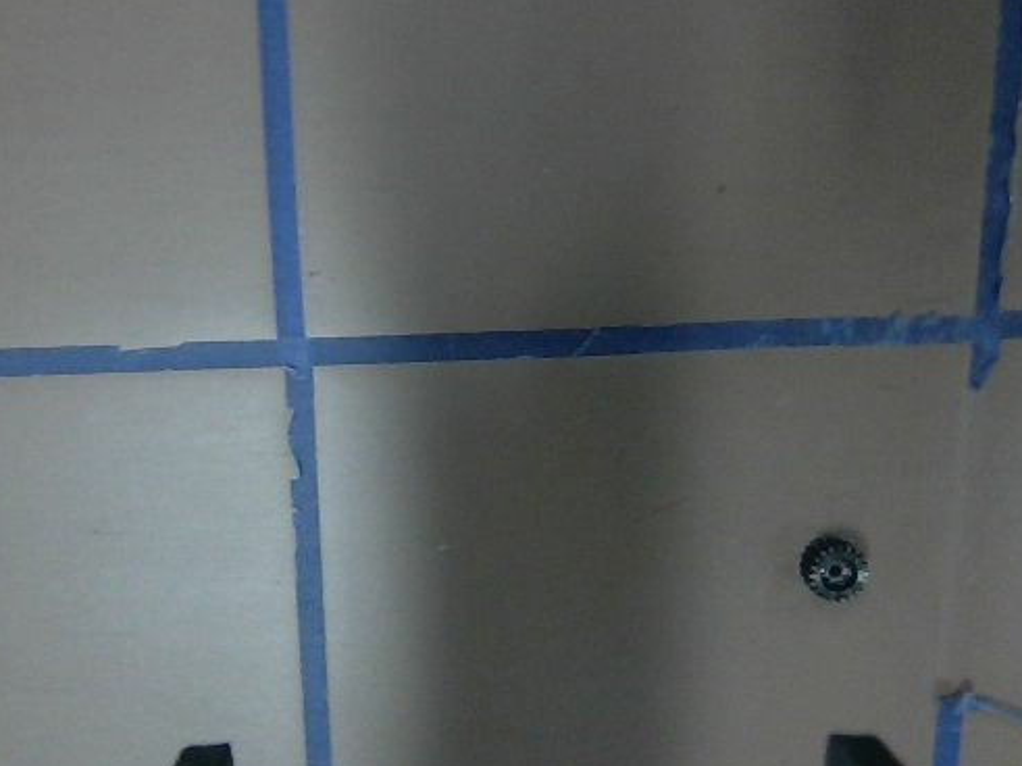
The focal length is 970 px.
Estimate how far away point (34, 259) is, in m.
0.343
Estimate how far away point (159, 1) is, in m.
0.325
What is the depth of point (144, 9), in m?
0.326
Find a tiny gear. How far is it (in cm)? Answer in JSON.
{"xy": [833, 567], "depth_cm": 35.4}
